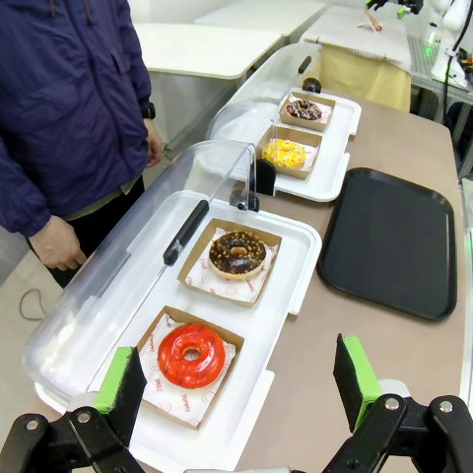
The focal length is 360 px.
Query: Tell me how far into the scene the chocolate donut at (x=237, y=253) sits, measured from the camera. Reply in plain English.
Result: Maybe 583 mm.
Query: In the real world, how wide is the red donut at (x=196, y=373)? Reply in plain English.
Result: Roughly 88 mm.
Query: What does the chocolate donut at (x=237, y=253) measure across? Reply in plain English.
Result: Close to 91 mm.
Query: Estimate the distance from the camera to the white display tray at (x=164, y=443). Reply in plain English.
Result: Depth: 408 mm.
